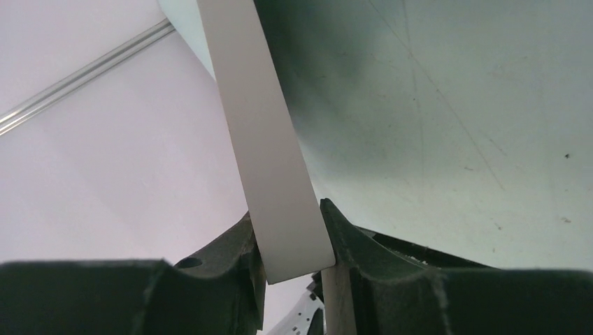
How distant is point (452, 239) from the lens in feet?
1.028

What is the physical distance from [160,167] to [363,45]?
0.765 meters

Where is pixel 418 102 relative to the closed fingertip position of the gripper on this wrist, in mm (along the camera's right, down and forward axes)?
(88, -64, 68)

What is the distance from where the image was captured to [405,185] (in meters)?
0.319

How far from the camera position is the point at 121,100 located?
2.720ft

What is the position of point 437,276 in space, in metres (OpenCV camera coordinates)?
(0.015, 0.012, 0.032)

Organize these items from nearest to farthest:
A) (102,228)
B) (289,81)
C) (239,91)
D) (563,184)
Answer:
(239,91)
(563,184)
(289,81)
(102,228)

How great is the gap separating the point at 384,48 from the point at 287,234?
0.168 metres

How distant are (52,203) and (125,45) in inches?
18.05

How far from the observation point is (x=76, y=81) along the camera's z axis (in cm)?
78.4

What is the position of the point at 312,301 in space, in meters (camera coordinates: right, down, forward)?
(0.027, 0.261, 0.587)

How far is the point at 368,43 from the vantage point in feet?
0.724

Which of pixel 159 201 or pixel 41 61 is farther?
pixel 159 201

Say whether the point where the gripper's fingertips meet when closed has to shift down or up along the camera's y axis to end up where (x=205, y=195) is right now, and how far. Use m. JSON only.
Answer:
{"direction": "down", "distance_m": 0.065}

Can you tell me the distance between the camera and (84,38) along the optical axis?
0.705 m

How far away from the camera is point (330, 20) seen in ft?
0.787

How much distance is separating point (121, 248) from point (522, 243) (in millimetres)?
886

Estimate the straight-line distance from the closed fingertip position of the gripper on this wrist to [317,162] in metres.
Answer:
0.384

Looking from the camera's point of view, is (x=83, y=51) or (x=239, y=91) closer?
(x=239, y=91)

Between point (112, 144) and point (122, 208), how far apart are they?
6.92 inches

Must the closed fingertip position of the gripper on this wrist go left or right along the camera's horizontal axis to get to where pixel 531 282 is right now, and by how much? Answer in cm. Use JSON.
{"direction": "right", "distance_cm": 2.7}

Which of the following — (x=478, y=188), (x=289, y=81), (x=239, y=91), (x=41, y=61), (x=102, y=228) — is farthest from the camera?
(x=102, y=228)

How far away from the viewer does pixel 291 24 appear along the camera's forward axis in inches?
11.58

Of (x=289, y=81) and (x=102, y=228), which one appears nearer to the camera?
(x=289, y=81)

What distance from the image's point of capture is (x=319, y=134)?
43.5 cm

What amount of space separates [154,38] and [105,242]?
578mm

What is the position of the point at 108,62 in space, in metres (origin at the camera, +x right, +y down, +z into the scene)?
(-0.515, -0.284, 0.805)
